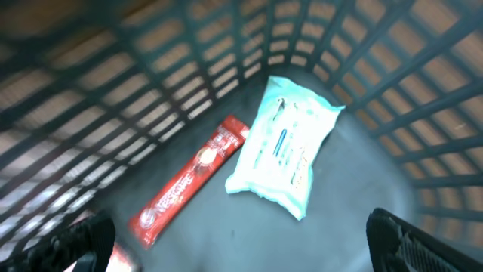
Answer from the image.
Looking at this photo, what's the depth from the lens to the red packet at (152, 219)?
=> Roughly 25.0 centimetres
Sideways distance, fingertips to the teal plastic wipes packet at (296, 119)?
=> Right: 5.6 centimetres
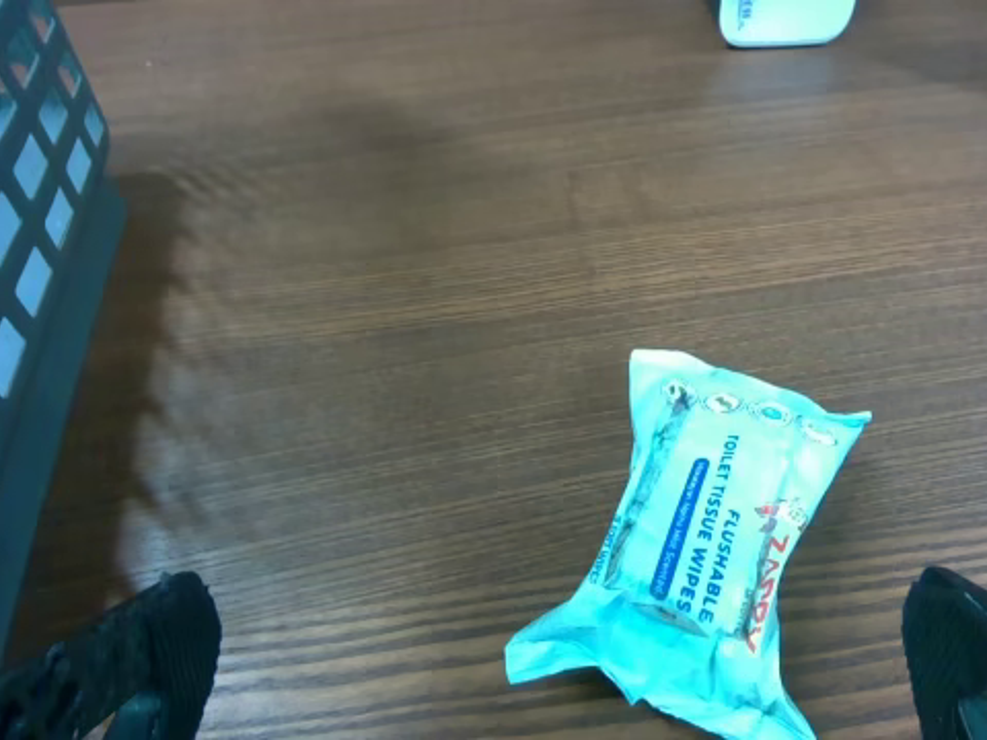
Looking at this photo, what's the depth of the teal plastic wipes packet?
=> Roughly 17.1 centimetres
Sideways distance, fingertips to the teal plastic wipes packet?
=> Right: 2.7 centimetres
